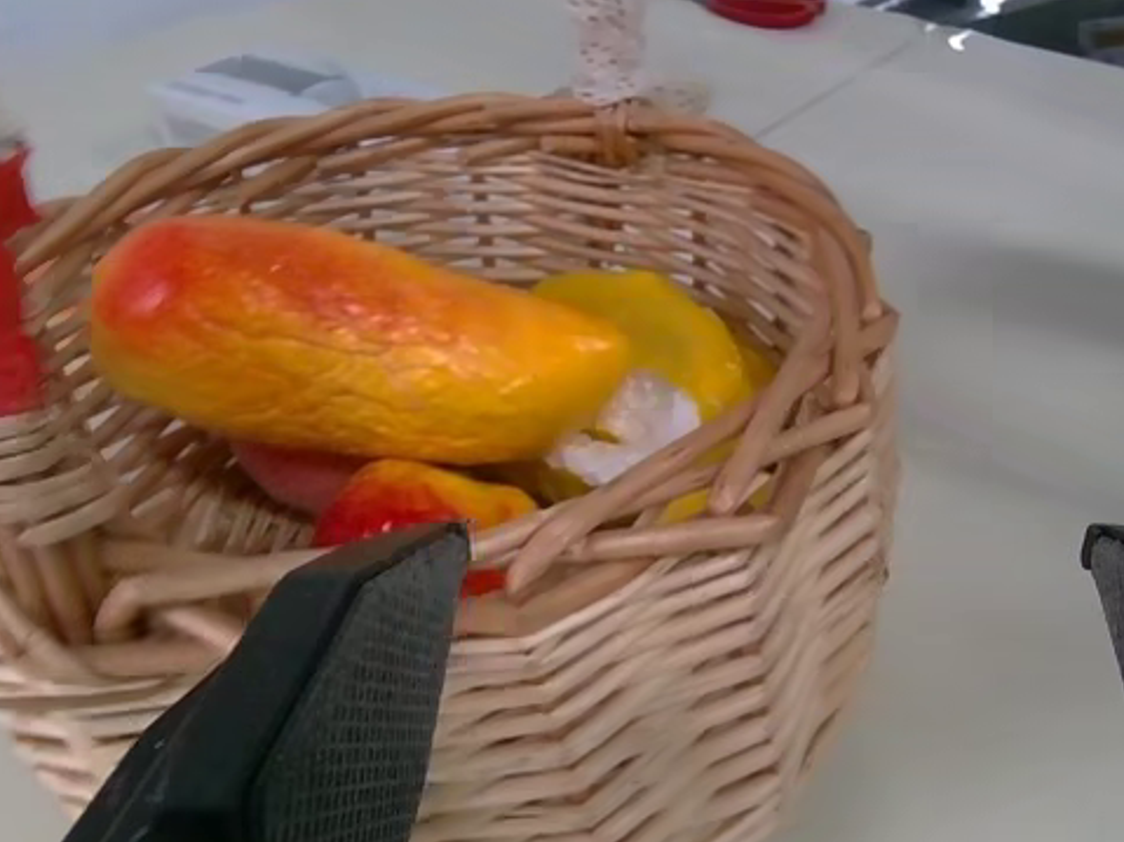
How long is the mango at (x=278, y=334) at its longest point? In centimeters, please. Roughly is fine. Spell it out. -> twelve centimetres
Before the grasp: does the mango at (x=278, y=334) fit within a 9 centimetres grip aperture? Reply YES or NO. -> YES
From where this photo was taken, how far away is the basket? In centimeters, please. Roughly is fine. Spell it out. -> fifteen centimetres
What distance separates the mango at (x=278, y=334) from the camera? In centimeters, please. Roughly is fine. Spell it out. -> twenty centimetres
